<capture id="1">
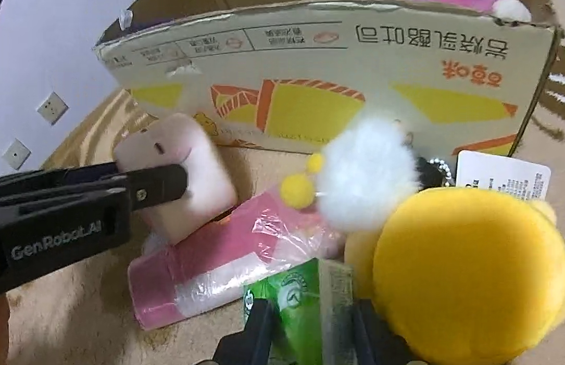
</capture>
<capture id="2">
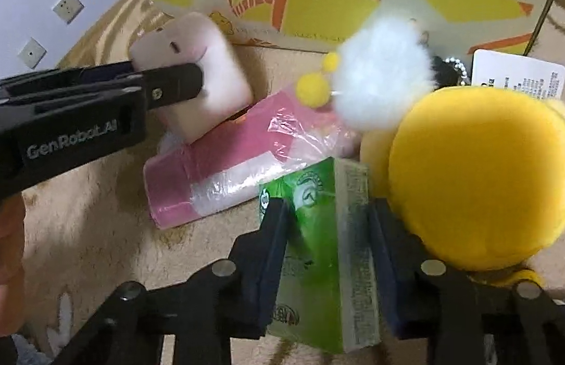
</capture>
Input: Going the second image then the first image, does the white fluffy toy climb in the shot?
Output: no
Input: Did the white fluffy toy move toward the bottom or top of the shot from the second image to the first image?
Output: bottom
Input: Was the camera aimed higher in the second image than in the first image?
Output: no
